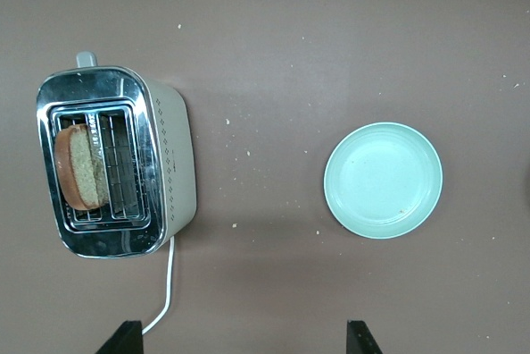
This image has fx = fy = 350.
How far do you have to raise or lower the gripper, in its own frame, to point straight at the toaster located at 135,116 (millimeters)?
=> 138 mm up
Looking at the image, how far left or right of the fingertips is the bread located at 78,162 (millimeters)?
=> 216 mm to the left
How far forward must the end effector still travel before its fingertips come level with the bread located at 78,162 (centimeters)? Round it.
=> 25 cm
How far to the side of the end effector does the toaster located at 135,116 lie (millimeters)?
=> 155 mm to the left
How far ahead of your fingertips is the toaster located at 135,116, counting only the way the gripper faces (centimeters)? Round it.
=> 28 cm
